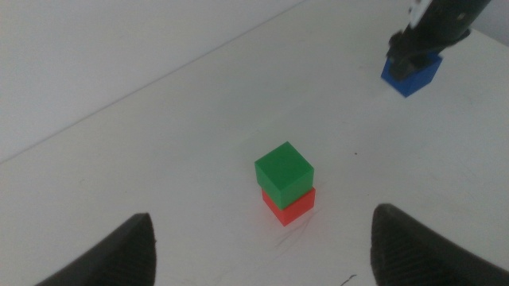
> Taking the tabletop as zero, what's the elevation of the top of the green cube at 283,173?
~11.2 cm
